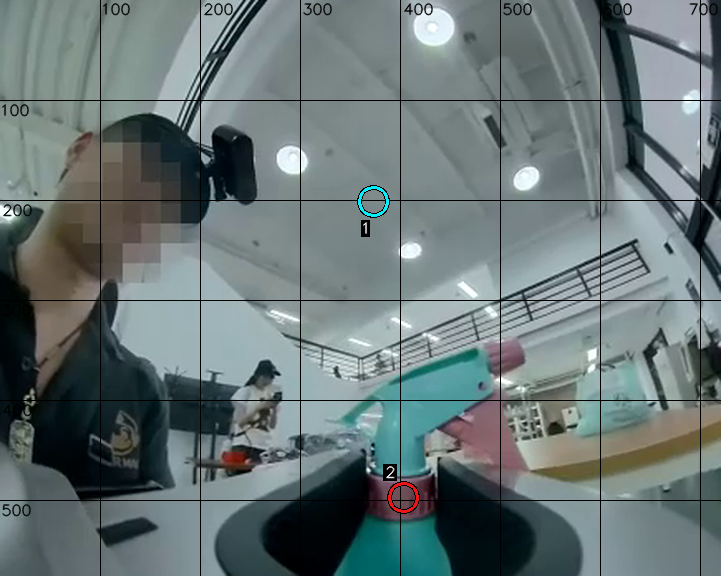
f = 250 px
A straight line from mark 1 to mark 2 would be 492 cm long.
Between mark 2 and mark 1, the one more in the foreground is mark 2.
